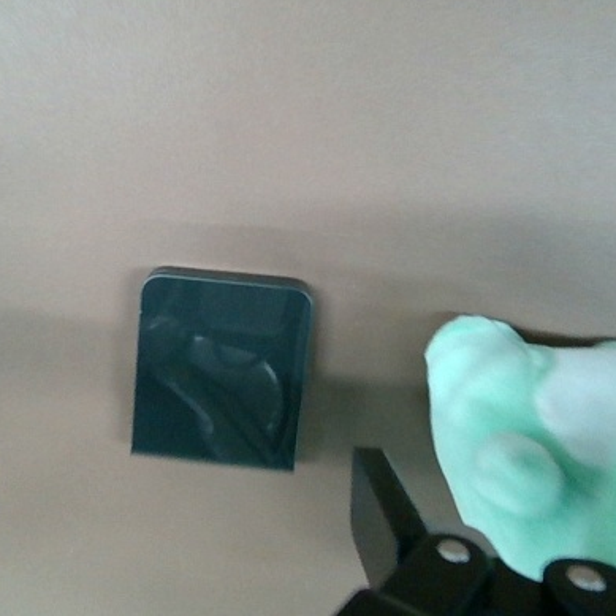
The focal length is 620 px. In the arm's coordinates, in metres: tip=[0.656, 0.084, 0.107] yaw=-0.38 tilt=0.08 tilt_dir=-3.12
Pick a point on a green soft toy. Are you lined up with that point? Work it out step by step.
Green soft toy: at (572, 450)
Spot straight below the gripper: (207, 344)
Gap right in the picture ≈ 0.109 m
Gap up in the picture ≈ -0.001 m
Picture right, in the arm's axes = (cos(yaw), sin(yaw)) = (cos(-0.38), sin(-0.38)) = (0.929, -0.371)
Picture up, in the arm's axes = (-sin(yaw), cos(yaw)) = (0.371, 0.929)
Move = gap right · picture right + gap up · picture up = 0.109 · (0.929, -0.371) + (-0.001) · (0.371, 0.929) = (0.101, -0.041) m
Target = tip + move = (0.656, 0.084) + (0.101, -0.041) = (0.757, 0.043) m
Distance to move = √(0.101² + (-0.041)²) = 0.109 m
Lined up (within 0.02 m)? 0.109 ≥ 0.02, so no
